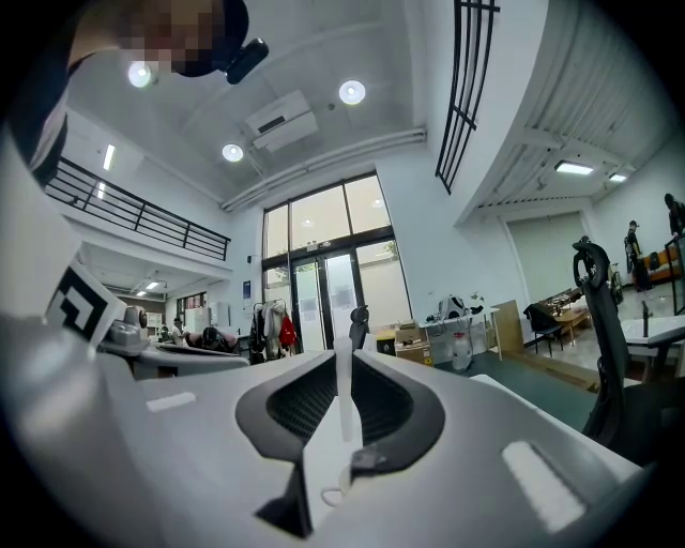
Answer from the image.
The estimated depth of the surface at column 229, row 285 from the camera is 153.8 inches.
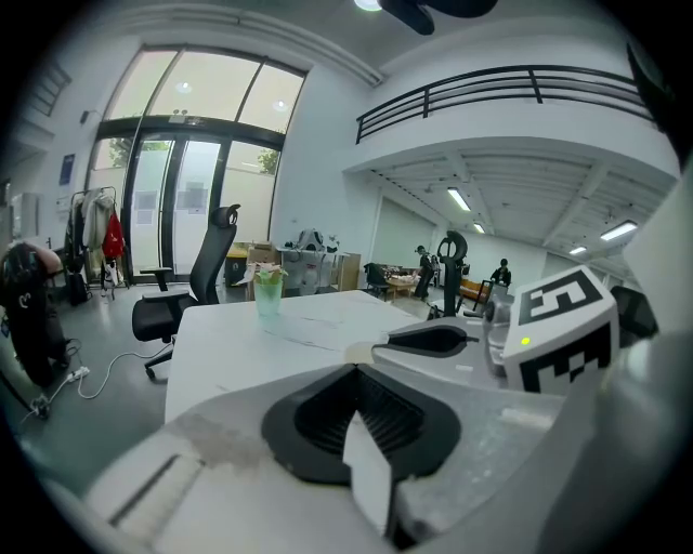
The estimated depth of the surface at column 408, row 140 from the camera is 64.1 inches.
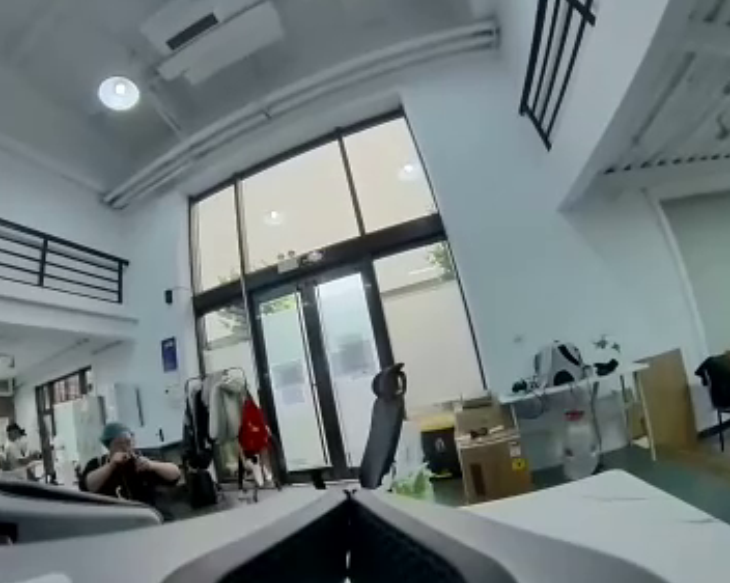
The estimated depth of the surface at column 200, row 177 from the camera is 164.4 inches.
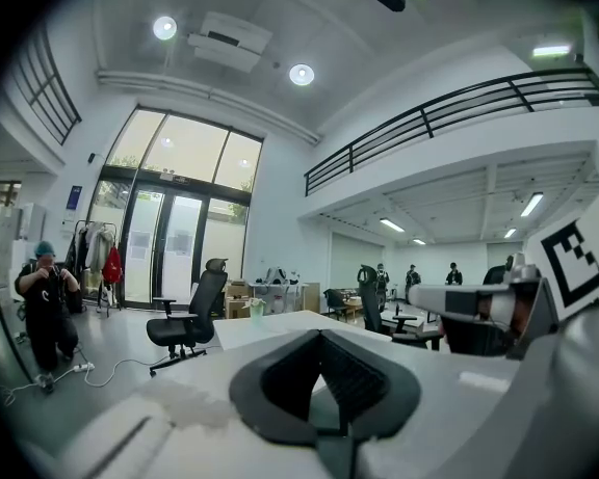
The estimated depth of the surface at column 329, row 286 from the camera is 155.5 inches.
